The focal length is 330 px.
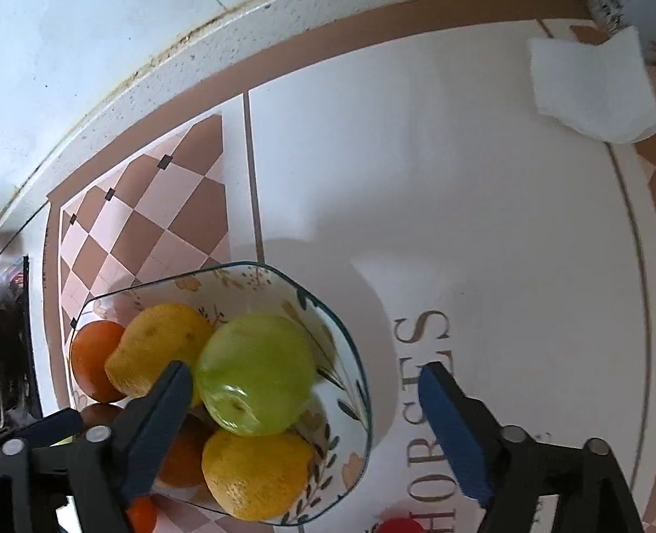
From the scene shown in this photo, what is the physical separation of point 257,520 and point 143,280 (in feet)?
0.646

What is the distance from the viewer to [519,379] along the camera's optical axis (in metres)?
0.144

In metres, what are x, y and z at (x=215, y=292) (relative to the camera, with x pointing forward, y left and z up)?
(0.186, 0.066, -0.015)

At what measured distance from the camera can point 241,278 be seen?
176mm

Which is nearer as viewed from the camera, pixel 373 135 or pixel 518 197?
pixel 518 197

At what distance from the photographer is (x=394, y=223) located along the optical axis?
0.175 metres

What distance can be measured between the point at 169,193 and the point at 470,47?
244mm

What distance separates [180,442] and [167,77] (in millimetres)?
271

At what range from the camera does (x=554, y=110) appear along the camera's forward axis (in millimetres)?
141

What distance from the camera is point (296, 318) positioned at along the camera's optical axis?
0.169 m

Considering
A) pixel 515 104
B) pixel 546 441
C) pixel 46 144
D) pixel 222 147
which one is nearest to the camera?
pixel 546 441

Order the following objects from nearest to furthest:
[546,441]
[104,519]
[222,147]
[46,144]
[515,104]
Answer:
[104,519]
[546,441]
[515,104]
[222,147]
[46,144]

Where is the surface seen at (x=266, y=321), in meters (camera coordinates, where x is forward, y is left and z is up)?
(0.145, 0.027, -0.024)

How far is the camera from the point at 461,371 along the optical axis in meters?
0.156

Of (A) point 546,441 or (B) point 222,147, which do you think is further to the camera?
(B) point 222,147

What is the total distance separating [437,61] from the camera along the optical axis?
17.2 centimetres

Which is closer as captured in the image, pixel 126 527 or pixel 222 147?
pixel 126 527

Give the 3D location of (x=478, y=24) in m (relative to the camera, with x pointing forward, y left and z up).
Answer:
(0.162, -0.105, 0.162)

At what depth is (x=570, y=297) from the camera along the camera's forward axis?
138 mm

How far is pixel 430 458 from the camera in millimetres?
155

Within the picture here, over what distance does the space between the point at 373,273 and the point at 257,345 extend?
75mm

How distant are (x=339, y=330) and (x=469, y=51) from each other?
18.7 cm

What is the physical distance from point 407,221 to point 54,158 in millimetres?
371
